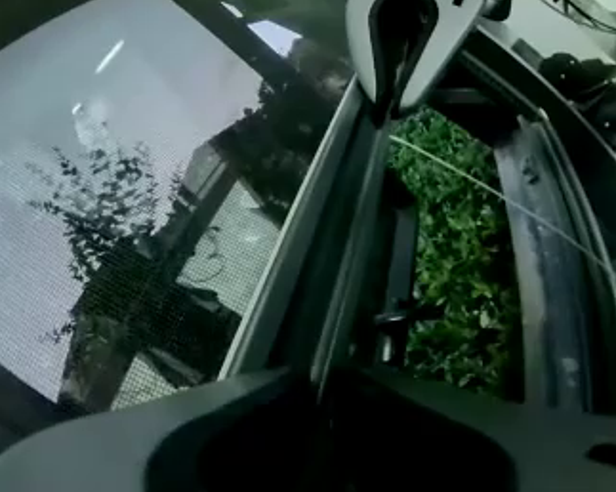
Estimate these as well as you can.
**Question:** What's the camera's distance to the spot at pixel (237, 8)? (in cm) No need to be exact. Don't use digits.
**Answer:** Twenty-two centimetres.

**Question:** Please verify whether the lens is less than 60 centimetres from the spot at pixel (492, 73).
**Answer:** Yes.

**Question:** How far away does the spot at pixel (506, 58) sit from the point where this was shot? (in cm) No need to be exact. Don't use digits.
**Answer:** Thirty-eight centimetres.

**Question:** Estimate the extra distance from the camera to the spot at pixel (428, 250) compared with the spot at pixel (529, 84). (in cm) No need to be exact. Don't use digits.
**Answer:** Thirty-one centimetres.

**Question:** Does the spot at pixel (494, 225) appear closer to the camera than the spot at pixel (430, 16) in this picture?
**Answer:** No.

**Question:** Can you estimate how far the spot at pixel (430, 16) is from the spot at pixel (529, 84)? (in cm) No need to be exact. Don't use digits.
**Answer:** Forty-two centimetres.

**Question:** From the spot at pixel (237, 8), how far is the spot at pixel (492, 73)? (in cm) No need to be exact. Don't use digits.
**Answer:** Forty-three centimetres.

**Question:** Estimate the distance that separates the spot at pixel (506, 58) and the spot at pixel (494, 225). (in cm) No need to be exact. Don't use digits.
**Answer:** Thirty-five centimetres.

